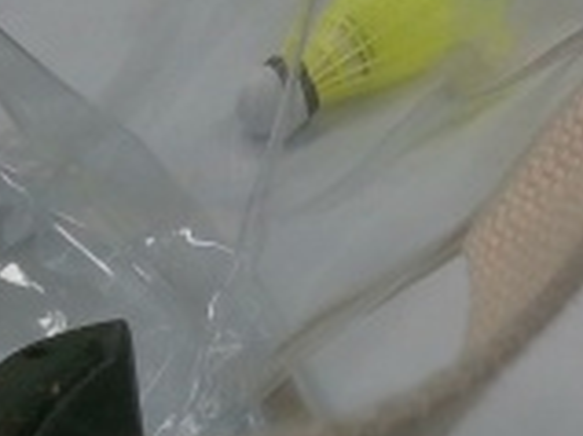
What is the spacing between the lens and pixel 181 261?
25.4cm

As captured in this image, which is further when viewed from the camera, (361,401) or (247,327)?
(247,327)

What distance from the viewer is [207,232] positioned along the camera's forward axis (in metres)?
0.265

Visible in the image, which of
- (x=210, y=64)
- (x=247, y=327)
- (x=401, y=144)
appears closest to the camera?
(x=247, y=327)

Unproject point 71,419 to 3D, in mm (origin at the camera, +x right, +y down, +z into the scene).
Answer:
(-20, 19, 76)

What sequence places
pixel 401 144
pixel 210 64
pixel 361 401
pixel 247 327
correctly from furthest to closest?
pixel 210 64
pixel 401 144
pixel 247 327
pixel 361 401

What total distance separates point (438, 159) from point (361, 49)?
0.048m

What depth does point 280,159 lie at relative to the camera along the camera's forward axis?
0.956ft

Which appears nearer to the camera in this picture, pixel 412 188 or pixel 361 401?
pixel 361 401

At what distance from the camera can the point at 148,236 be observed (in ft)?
0.870

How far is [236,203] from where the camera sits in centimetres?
27.6

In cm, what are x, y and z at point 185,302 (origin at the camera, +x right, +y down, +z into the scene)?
(-3.0, 2.5, 23.9)

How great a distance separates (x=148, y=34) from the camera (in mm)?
383

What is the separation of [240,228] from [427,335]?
77mm

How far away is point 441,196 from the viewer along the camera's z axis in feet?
0.883

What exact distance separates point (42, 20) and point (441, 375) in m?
0.292

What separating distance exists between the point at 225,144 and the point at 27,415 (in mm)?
233

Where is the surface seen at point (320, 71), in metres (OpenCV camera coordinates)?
(0.012, -0.052, 0.293)

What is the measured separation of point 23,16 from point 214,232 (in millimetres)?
204

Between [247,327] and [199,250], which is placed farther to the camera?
[199,250]

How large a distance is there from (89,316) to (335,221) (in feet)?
0.268

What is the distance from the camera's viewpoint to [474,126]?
30.5 cm

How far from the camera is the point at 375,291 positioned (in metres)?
0.235
